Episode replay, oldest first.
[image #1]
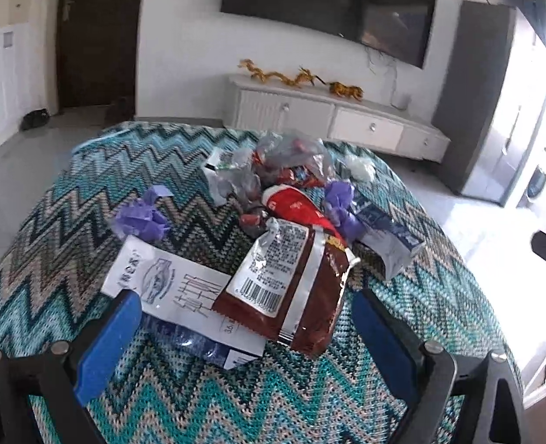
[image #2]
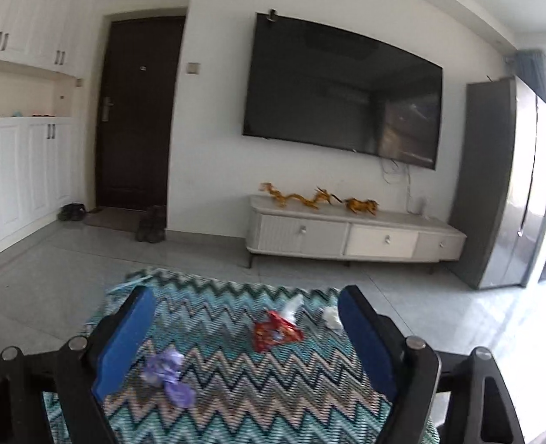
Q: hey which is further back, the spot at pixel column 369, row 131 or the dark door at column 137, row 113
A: The dark door at column 137, row 113.
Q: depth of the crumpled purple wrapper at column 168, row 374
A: Roughly 31.0 cm.
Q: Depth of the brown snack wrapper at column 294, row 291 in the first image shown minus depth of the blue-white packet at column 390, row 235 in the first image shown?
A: My estimate is -7.1 cm.
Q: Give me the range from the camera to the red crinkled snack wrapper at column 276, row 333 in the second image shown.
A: Estimated at 43.1 cm.
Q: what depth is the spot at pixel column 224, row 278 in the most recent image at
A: I'd estimate 153.4 cm.
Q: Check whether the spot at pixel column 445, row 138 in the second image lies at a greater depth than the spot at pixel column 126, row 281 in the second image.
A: Yes.
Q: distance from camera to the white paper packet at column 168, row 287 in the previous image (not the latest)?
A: Maybe 17.9 cm.
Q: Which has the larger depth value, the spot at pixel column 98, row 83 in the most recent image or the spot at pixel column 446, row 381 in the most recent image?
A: The spot at pixel column 98, row 83 in the most recent image is more distant.
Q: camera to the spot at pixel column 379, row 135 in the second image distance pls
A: The spot at pixel column 379, row 135 in the second image sits about 174.6 cm away.
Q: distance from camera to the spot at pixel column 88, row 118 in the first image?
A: Depth: 162.6 cm.
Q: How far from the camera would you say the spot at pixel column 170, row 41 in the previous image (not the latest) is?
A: 125.7 cm, roughly.
